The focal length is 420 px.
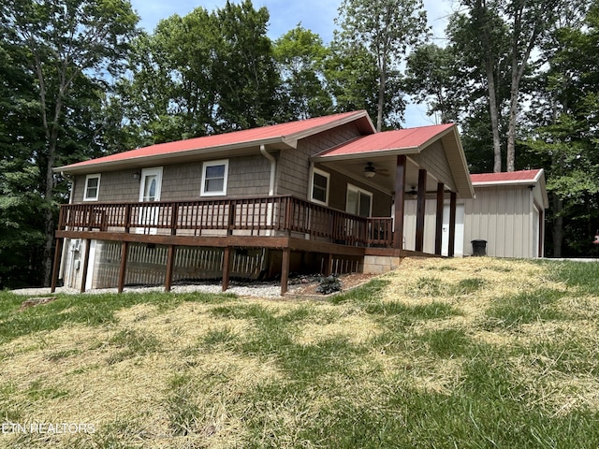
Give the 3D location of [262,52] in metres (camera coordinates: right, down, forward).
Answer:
(-2.43, -11.30, 27.45)

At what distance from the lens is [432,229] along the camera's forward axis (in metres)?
15.8

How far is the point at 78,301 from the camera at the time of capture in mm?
7629

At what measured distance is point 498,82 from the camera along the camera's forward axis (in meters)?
27.3

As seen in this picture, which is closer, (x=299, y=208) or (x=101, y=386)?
(x=101, y=386)

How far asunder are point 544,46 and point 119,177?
25.9 meters

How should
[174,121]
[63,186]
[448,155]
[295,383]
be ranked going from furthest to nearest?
1. [174,121]
2. [63,186]
3. [448,155]
4. [295,383]

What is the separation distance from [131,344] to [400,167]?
23.2 ft

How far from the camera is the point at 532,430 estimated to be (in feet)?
7.53

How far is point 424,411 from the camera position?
105 inches

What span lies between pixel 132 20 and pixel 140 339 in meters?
23.3

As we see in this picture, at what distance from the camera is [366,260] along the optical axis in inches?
384

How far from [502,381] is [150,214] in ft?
30.1

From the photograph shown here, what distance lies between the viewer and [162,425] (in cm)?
285

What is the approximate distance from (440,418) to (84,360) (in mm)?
3550

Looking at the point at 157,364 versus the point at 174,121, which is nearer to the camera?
the point at 157,364

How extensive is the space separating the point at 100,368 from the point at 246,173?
726 centimetres

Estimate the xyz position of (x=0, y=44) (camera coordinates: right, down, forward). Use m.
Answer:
(-14.06, -8.47, 19.61)

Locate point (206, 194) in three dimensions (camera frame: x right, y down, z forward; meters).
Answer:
(-2.58, -0.84, 11.55)

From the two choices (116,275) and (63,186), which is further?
(63,186)

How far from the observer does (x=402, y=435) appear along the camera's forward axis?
242cm

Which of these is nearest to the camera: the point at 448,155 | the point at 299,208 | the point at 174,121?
the point at 299,208

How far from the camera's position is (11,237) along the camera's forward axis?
724 inches
